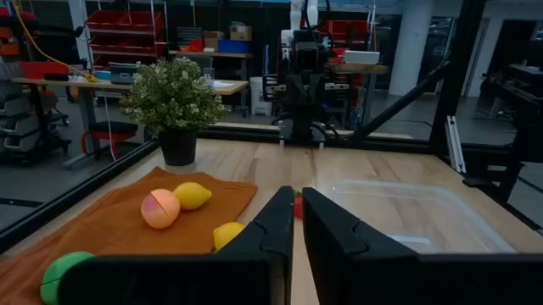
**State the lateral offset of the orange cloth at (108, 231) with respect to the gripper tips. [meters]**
0.225 metres left

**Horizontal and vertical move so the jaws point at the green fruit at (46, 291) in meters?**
0.216 metres left / 0.145 metres down

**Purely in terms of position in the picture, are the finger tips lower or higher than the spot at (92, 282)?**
higher

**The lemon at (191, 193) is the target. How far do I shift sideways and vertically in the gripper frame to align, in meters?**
0.137 metres left / 0.144 metres down

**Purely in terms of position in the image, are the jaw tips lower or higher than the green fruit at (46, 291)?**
higher

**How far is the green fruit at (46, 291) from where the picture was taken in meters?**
approximately 0.247 metres

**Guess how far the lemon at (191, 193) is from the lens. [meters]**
approximately 0.422 metres

